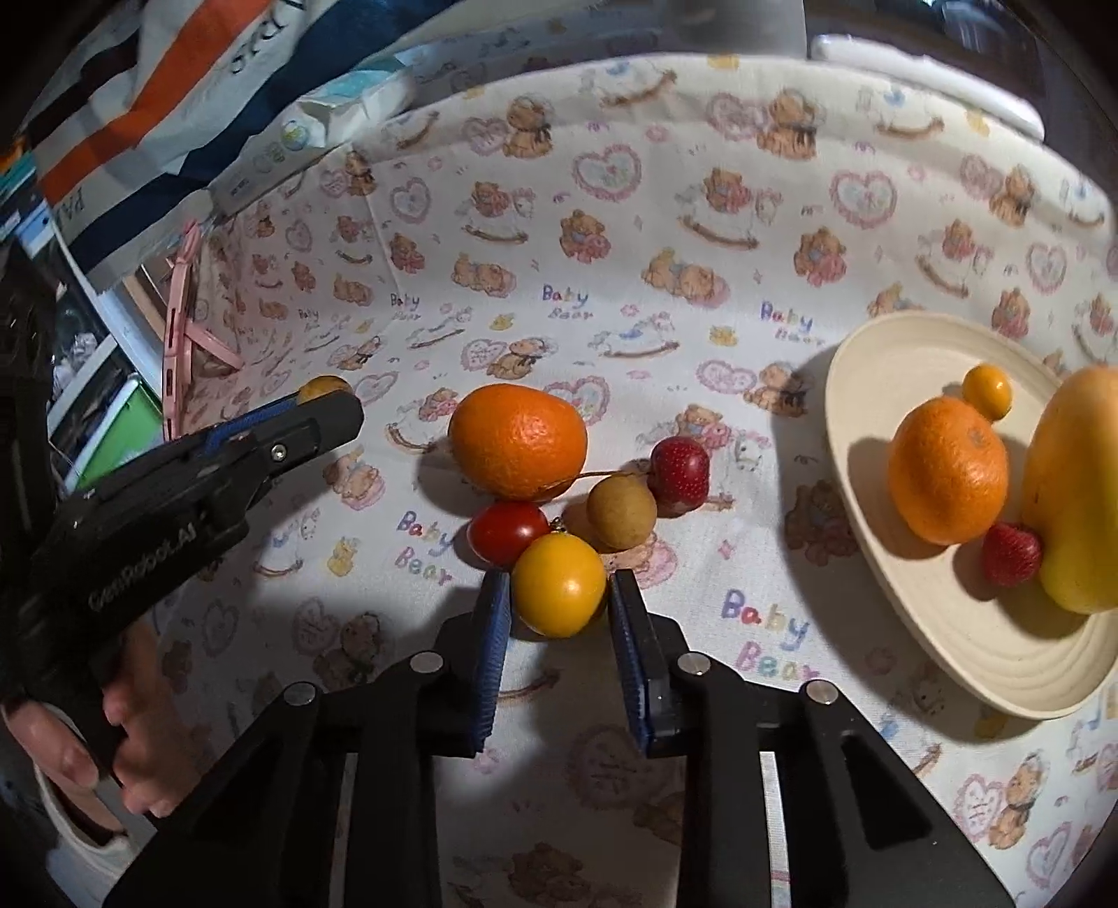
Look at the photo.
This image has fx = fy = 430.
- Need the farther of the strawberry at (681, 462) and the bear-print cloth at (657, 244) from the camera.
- the bear-print cloth
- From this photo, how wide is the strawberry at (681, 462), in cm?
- 2 cm
